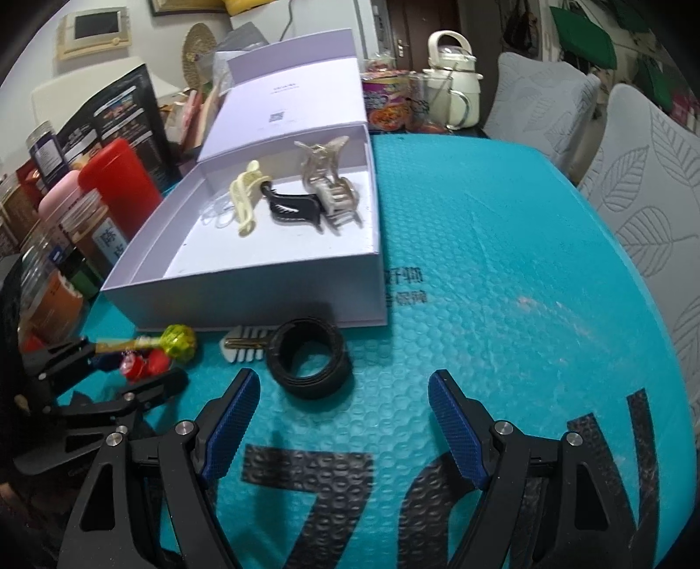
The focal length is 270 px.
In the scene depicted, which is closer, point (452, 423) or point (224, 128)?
point (452, 423)

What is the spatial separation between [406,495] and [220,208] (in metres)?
0.333

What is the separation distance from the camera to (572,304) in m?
0.143

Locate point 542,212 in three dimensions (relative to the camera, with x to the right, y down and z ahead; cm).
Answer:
(19.4, -8.4, 20.2)

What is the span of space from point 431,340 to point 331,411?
70 millimetres

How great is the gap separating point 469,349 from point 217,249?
0.234 metres

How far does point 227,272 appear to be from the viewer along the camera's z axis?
13.4 centimetres

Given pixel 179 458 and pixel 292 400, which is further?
pixel 292 400

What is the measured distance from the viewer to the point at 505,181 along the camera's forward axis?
23.8 cm

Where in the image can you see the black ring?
[308, 358]

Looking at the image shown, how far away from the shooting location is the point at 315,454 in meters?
0.121

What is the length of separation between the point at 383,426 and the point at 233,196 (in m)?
0.255

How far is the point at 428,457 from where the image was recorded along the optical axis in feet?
0.367

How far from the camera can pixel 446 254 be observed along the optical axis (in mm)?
191

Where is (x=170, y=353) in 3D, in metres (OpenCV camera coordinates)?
(-0.118, 0.037, 0.154)

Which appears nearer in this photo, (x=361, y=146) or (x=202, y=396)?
(x=202, y=396)

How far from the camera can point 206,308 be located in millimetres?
160

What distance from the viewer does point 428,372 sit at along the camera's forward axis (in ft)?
0.459
